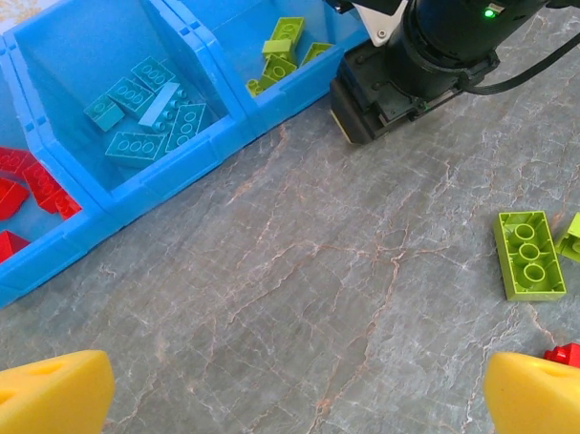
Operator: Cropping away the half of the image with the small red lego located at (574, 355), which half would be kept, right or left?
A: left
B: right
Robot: A
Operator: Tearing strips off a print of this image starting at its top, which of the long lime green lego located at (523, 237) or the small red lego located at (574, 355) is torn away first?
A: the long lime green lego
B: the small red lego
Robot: A
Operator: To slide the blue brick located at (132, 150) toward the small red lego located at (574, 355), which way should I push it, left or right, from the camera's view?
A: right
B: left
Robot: A
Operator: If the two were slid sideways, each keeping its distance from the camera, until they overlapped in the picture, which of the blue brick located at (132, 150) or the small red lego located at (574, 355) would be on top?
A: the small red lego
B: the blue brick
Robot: A
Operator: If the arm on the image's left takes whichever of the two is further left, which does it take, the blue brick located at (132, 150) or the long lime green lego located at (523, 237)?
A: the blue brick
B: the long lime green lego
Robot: A
